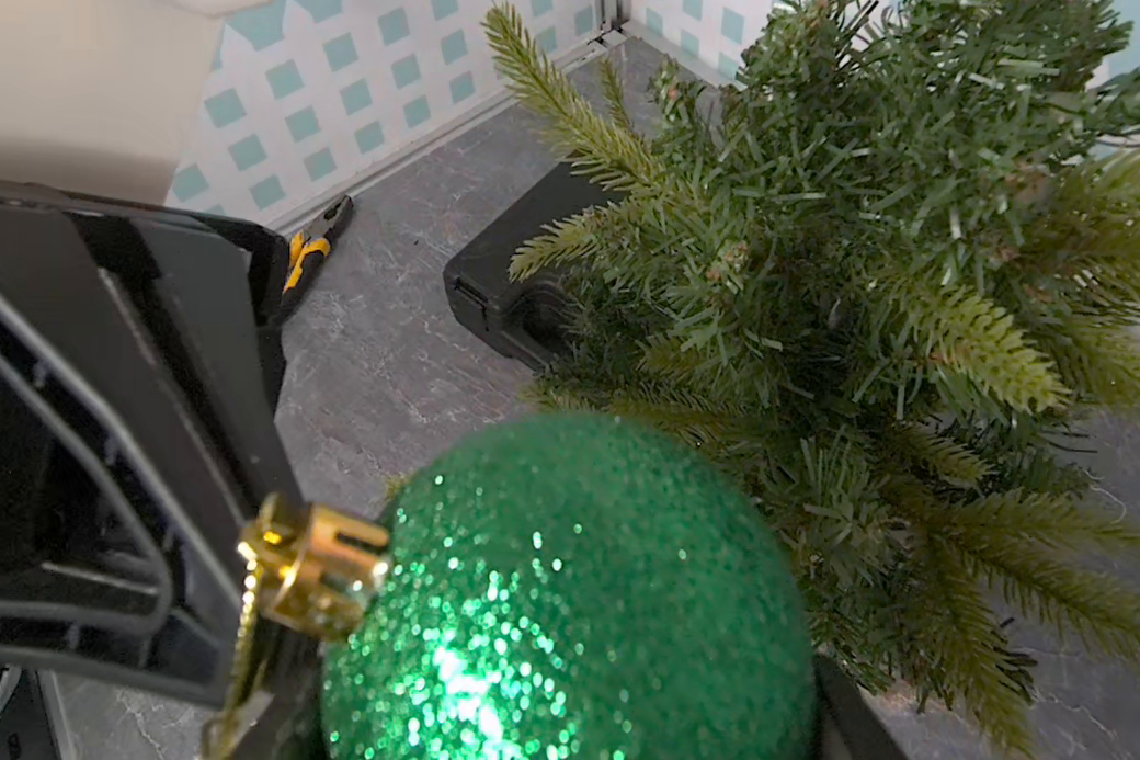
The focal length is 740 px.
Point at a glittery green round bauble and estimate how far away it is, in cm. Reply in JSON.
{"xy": [570, 684], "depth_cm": 6.9}
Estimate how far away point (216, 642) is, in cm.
10.3
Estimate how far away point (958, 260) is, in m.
0.179
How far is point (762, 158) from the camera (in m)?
0.205
